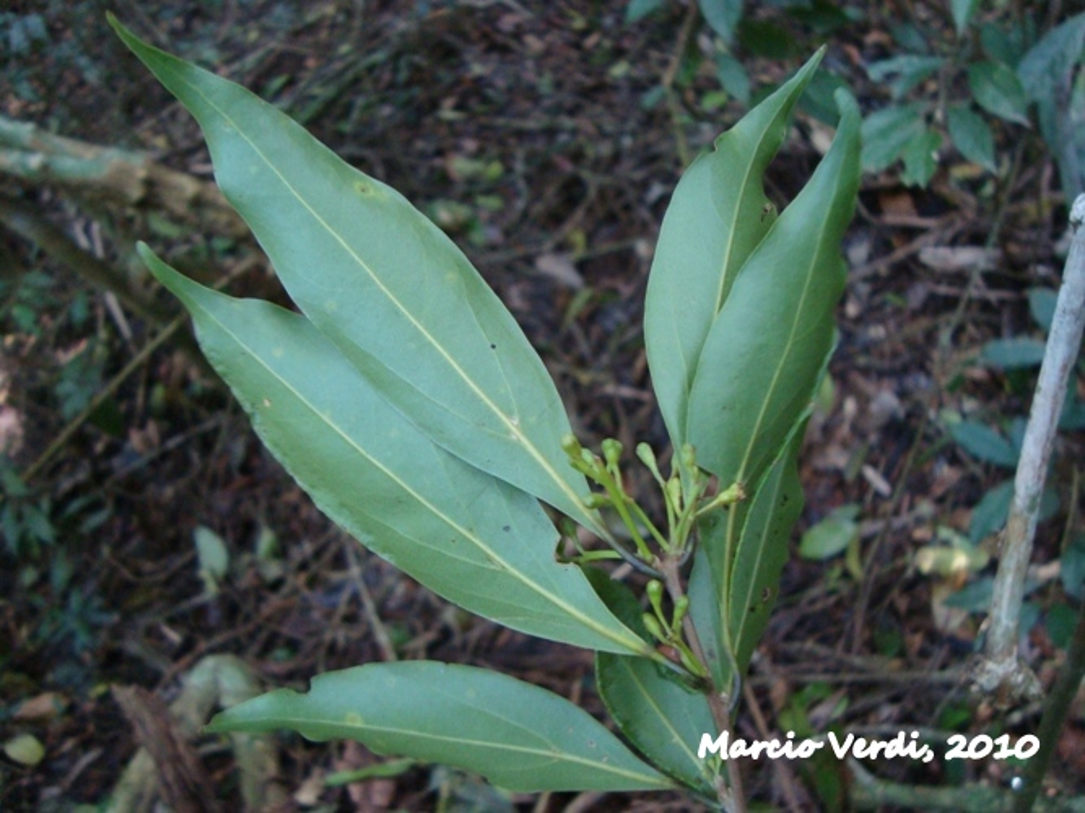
Question: Tell me the actual length of the green leaf near <384, 286>. Tell me briefly.
Answer: Tip to tip, the green leaf near <384, 286> measures about 11.0 centimetres.

Question: If I'm looking through this camera, how far away is the green leaf near <384, 286>? Tell me briefly.
Answer: Measured from the camera, the green leaf near <384, 286> is 22.0 centimetres away.

